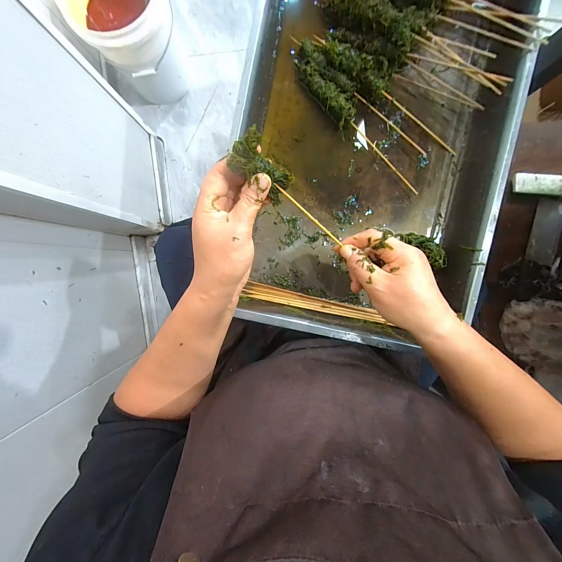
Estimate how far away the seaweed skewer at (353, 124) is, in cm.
40.0
